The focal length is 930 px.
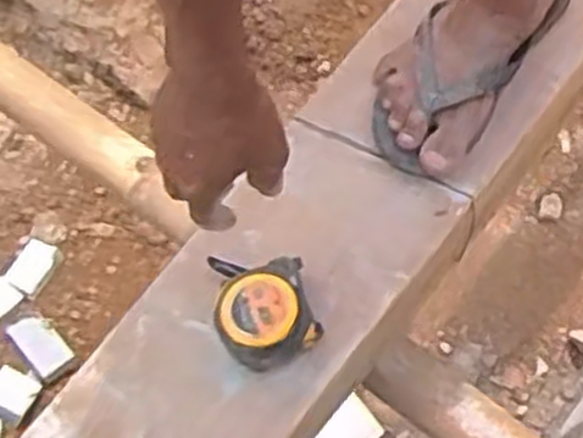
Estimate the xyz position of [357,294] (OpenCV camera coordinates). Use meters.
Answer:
(0.054, 0.061, 0.752)

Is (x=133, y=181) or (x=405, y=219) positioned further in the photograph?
(x=133, y=181)

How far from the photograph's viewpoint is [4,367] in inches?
92.32

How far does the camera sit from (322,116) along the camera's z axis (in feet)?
2.693

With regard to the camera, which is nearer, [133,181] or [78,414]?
[78,414]

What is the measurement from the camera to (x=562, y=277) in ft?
8.046

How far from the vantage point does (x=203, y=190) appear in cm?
56.9

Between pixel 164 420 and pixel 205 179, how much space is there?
25.9cm

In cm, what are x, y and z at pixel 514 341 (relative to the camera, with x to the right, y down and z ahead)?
(58.8, 32.3, 240.6)

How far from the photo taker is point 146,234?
8.494 ft

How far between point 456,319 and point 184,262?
5.688 ft

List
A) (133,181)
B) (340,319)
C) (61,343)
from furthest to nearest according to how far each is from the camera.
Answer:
(61,343) → (133,181) → (340,319)

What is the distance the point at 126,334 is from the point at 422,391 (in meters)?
0.268

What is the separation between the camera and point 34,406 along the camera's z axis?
7.698 feet

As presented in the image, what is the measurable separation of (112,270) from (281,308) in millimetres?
1868

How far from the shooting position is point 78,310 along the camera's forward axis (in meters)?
2.441

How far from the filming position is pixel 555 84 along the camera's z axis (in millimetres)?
794

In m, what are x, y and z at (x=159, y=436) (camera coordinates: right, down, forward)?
(-0.101, 0.168, 0.736)

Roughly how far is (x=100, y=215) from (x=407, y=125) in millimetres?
1901

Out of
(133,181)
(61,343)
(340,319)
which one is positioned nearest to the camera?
(340,319)

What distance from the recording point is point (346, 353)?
0.735m

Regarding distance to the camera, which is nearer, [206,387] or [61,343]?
[206,387]
